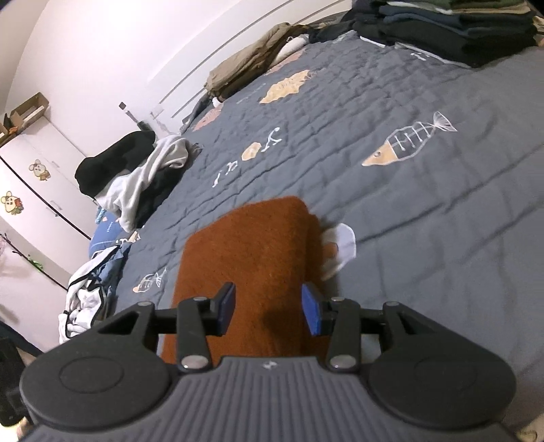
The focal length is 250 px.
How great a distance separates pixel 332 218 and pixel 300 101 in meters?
0.44

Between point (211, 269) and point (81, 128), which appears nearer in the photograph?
point (211, 269)

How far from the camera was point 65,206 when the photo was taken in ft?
5.79

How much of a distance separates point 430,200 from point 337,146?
0.19 meters

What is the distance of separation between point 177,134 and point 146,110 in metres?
0.38

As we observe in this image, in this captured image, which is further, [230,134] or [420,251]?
[230,134]

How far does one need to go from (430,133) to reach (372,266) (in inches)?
7.45

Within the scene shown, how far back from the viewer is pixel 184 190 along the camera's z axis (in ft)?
2.36

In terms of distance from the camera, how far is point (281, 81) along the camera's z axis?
878mm

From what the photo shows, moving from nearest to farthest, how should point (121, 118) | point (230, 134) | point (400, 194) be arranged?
1. point (400, 194)
2. point (230, 134)
3. point (121, 118)

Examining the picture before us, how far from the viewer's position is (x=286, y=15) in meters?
1.20

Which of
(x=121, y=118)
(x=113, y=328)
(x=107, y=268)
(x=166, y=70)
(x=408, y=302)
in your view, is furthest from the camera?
(x=121, y=118)

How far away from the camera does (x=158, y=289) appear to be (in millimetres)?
461

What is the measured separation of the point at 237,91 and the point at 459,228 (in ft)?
4.68

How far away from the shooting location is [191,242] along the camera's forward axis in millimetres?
314

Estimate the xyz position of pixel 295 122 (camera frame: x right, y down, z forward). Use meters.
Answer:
(0.058, -0.236, 0.526)

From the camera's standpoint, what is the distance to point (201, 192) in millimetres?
617

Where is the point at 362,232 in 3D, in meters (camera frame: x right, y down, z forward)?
(0.093, 0.004, 0.243)

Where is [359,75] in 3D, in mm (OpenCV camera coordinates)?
(208, -353, 480)

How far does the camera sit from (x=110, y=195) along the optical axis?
836mm

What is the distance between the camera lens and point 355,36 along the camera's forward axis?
749 millimetres

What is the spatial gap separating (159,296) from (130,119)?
6.887ft

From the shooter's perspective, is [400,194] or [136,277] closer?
[400,194]
